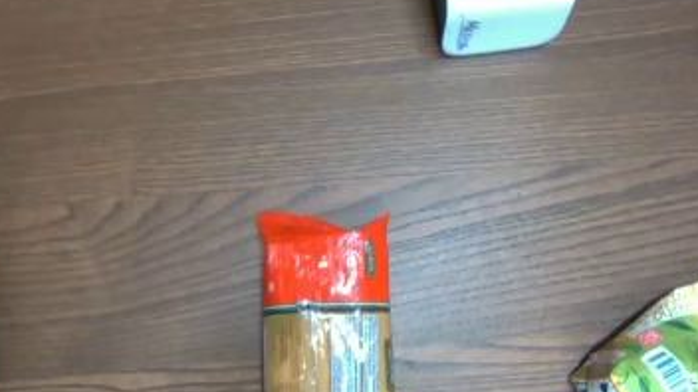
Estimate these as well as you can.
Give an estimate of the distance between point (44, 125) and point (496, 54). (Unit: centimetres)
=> Just about 34 centimetres.
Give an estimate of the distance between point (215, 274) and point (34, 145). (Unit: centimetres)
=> Just about 17 centimetres.
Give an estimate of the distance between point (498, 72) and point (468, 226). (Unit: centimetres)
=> Just about 12 centimetres.
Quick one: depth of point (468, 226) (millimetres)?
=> It's roughly 463 millimetres from the lens.
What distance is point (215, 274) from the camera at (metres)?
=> Somewhere near 0.45 metres.
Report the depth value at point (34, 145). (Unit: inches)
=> Maybe 19 inches.
